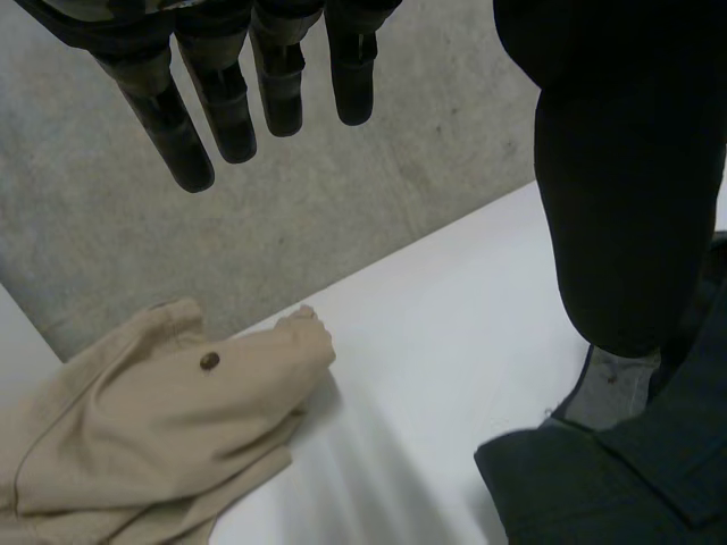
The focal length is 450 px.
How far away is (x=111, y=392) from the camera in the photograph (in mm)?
325

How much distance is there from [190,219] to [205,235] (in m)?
0.031

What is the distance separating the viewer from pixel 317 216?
0.701 metres

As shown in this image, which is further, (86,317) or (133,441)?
(86,317)

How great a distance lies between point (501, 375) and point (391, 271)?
13.33 inches

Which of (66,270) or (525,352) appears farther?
(66,270)

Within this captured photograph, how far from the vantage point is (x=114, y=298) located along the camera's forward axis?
0.643m

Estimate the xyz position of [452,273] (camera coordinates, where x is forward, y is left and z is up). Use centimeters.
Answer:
(56.1, -11.1, 0.4)

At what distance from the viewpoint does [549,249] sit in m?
0.505

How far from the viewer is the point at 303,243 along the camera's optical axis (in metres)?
0.704

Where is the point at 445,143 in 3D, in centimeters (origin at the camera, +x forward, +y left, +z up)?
(73.3, -13.4, 21.9)

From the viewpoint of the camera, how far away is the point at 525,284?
0.455m

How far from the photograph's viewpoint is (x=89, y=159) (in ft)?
1.958

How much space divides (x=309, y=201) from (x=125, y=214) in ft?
0.859

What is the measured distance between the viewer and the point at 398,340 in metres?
0.461

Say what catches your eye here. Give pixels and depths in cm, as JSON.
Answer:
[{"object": "beige garment", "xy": [147, 432], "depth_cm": 30.2}]

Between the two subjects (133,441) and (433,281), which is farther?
(433,281)

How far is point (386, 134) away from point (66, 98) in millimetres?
442
